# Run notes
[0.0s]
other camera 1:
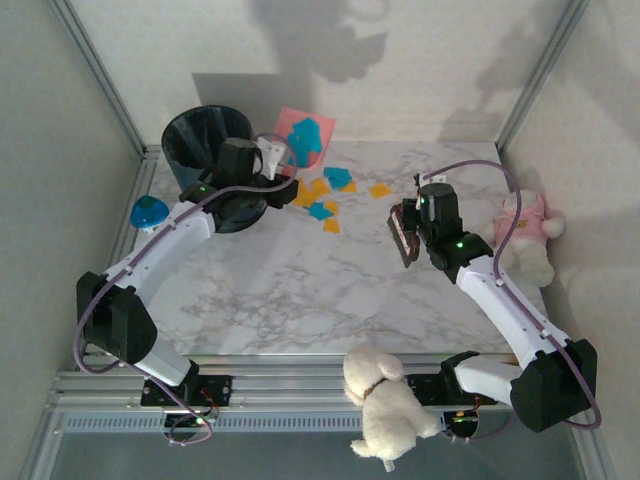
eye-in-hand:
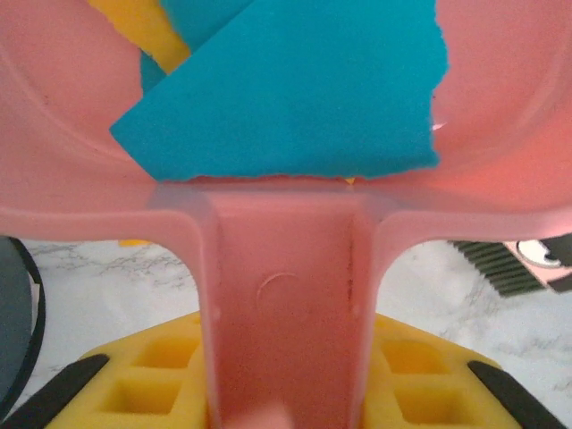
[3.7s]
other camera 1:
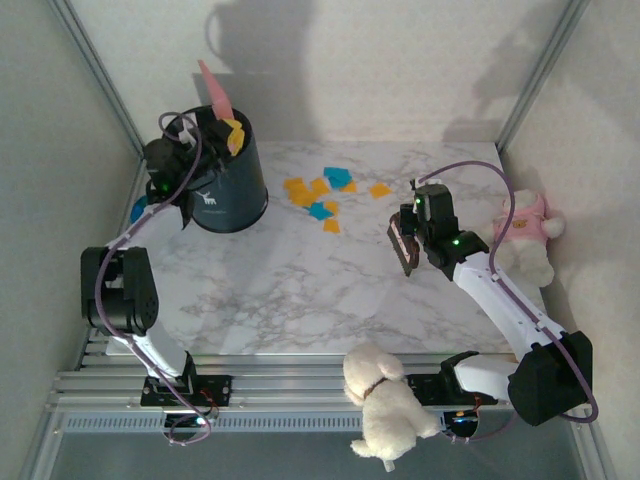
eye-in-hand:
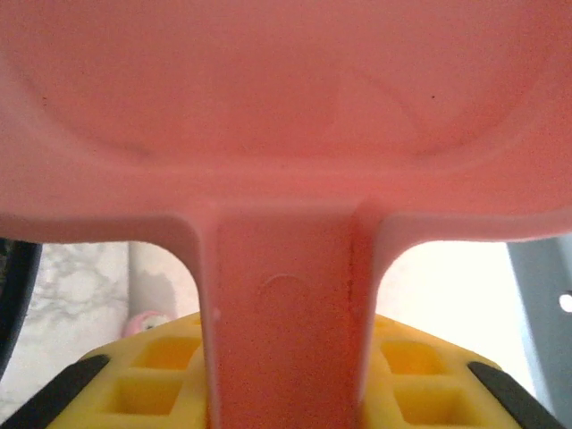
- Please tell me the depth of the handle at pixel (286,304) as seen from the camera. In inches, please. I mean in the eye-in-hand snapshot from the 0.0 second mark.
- 2.1 inches
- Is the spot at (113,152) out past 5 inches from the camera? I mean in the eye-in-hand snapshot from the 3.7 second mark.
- no
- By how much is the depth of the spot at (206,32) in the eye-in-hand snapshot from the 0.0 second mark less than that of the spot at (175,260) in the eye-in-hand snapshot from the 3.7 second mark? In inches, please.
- 31.5 inches
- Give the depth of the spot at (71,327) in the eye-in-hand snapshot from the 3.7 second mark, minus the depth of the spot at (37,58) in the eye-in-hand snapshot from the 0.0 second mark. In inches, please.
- 19.5 inches
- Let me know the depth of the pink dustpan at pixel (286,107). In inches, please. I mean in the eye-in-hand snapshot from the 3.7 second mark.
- 2.9 inches
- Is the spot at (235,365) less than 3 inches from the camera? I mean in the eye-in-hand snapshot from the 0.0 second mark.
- yes
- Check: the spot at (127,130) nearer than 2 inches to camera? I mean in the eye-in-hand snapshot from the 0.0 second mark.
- no
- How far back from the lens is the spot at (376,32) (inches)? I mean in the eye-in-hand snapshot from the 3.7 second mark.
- 2.8 inches
